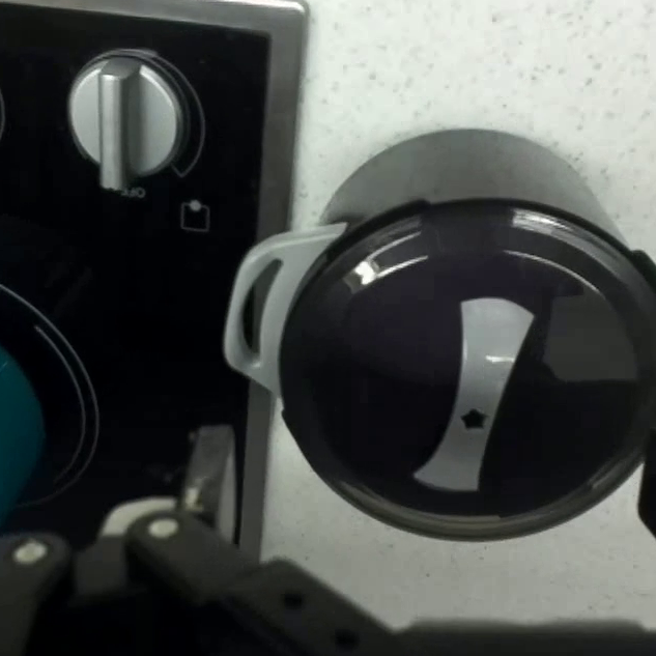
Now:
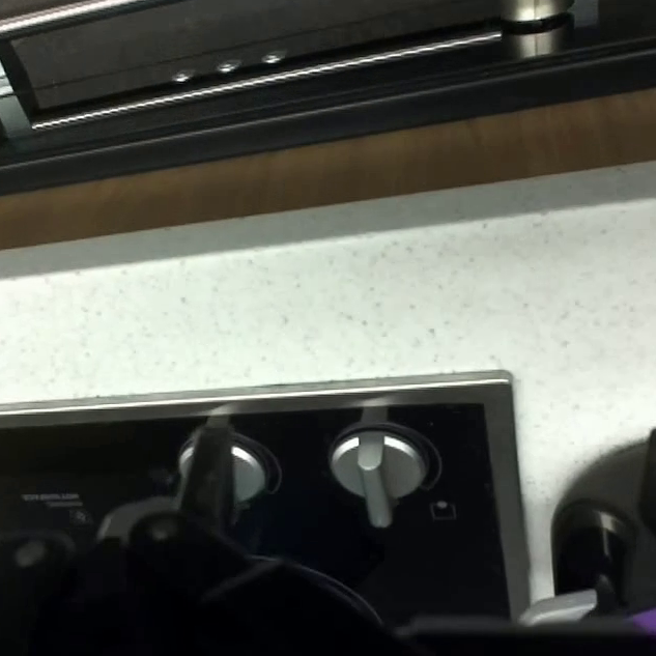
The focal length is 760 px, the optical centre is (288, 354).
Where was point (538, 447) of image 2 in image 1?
[320, 136]
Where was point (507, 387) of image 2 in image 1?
[300, 22]
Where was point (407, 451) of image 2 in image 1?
[165, 101]
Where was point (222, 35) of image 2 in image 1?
out of view
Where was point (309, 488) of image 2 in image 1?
[36, 155]
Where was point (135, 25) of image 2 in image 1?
out of view
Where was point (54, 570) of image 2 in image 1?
on the gripper
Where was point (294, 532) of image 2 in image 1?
[9, 230]
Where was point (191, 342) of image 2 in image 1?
out of view
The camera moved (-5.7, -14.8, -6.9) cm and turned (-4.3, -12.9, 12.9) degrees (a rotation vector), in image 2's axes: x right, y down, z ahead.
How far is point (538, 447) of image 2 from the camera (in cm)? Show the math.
Same point in image 1: (320, 136)
Lens distortion: small
Corrected for the turn = (320, 136) rotated by (4.3, 12.9, -12.9) degrees = (438, 44)
Disparity in y = 44 - 447 = -403 px
Pixels from centre = 44 - 354 = -310 px
Depth = (focal length × move down - pixels from centre × move ahead) / disparity = (760 × (-14.8) - (-310) × (-6.9)) / (-403) = (-11248 - 2139) / (-403) = -13387 / (-403) = 33.2 cm
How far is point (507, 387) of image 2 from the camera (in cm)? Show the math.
Same point in image 1: (300, 22)
Lens distortion: small
Corrected for the turn = (300, 22) rotated by (4.3, 12.9, -12.9) degrees = (390, -69)
Disparity in y = -69 - 387 = -456 px
Pixels from centre = -69 - 354 = -423 px
Depth = (focal length × move down - pixels from centre × move ahead) / disparity = (760 × (-14.8) - (-423) × (-6.9)) / (-456) = (-11248 - 2918.7) / (-456) = -14166.7 / (-456) = 31.1 cm
